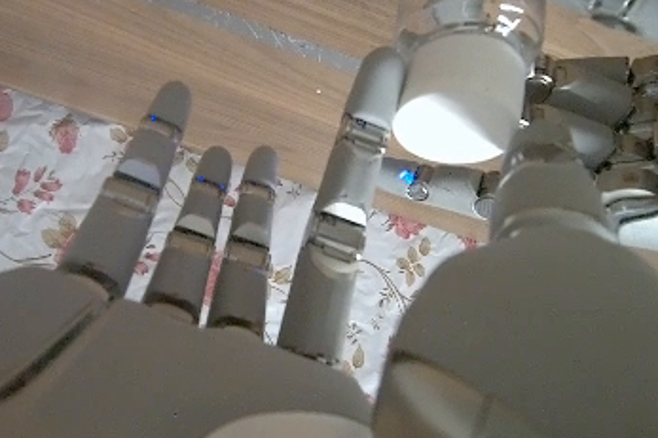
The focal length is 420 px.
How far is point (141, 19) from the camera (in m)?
0.343
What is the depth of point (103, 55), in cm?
40.7
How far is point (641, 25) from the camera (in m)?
0.135
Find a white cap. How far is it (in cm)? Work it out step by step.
Position in the image: (465, 82)
Opposite edges: (404, 86), (519, 109)
Size in the image = √((519 − 404)² + (109 − 86)²) = 117 px
Physical size ≈ 3.8 cm
Distance from the camera = focal length × physical size / size in the image = 420 × 3.8 / 117 = 13.6 cm
